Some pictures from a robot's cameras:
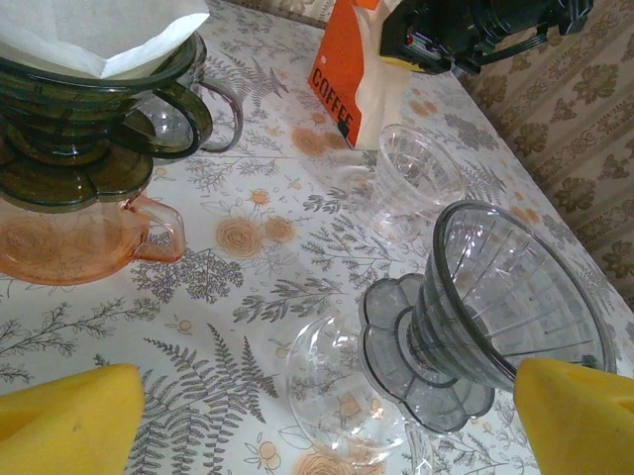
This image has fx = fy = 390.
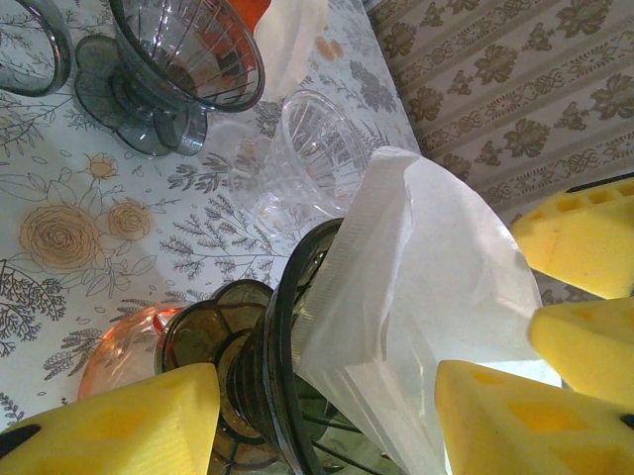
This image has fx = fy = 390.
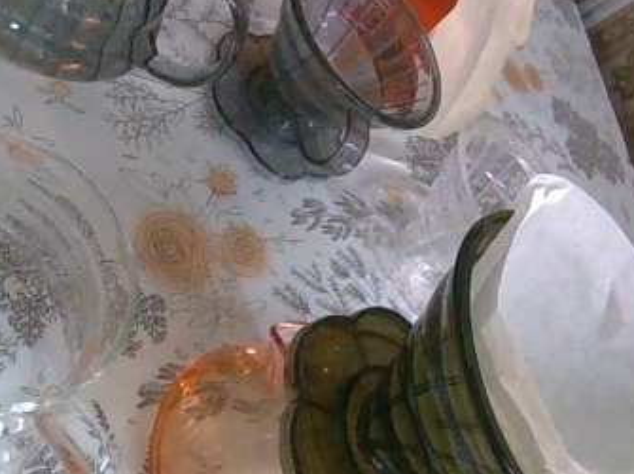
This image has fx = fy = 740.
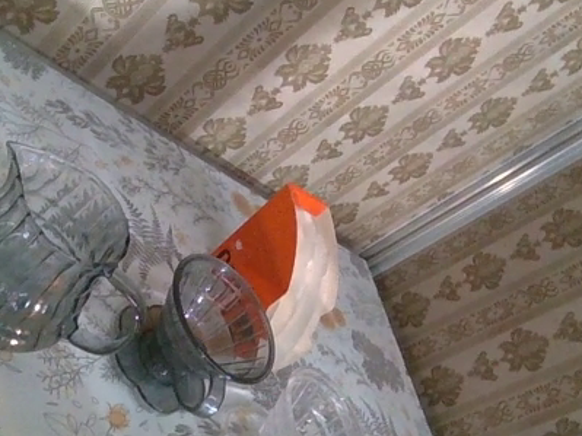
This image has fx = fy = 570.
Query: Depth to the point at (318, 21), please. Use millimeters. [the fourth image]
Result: around 650 millimeters
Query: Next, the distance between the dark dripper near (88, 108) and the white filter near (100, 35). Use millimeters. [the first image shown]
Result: around 53 millimeters
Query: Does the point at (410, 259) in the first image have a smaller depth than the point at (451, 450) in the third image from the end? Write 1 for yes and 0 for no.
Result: 0
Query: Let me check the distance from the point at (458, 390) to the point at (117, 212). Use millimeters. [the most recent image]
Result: around 701 millimeters
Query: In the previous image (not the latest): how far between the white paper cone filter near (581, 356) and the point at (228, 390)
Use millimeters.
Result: around 167 millimeters
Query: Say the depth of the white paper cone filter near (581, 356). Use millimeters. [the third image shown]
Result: around 215 millimeters
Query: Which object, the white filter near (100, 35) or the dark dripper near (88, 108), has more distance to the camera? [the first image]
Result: the white filter
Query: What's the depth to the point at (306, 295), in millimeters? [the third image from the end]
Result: around 119 millimeters
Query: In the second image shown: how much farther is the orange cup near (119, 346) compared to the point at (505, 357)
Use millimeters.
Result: around 100 millimeters
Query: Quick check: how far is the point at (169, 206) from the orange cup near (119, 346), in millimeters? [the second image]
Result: around 103 millimeters
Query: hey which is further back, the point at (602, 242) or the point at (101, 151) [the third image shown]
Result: the point at (101, 151)
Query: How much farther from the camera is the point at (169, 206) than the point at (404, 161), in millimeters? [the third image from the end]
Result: around 161 millimeters
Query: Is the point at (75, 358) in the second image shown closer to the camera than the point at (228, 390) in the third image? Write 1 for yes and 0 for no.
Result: 1
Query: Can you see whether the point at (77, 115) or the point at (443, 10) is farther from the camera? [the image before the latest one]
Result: the point at (443, 10)
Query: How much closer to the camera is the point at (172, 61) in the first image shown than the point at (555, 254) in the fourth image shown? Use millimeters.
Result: 714 millimeters
